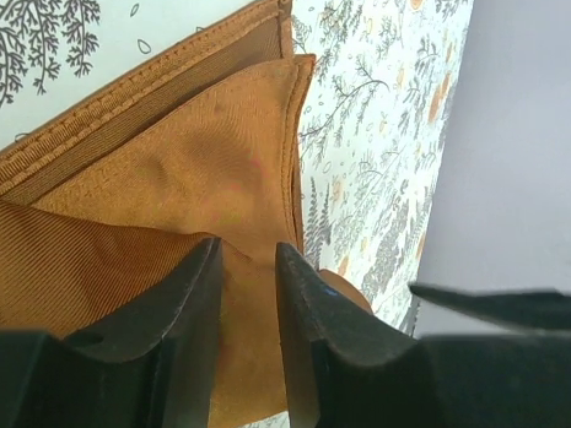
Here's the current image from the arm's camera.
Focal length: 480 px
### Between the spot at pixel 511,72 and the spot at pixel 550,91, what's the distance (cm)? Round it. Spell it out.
Five centimetres

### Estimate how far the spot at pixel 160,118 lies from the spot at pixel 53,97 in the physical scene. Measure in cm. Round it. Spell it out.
Four centimetres

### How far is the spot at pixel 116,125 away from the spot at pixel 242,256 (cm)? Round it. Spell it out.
Seven centimetres

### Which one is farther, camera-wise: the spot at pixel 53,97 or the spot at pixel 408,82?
The spot at pixel 408,82

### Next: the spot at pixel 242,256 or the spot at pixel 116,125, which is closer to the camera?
The spot at pixel 116,125

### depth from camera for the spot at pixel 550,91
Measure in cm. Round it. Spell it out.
Fifty-seven centimetres

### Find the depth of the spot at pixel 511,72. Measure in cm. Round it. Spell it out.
Fifty-eight centimetres

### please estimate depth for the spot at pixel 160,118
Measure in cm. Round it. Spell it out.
Fourteen centimetres

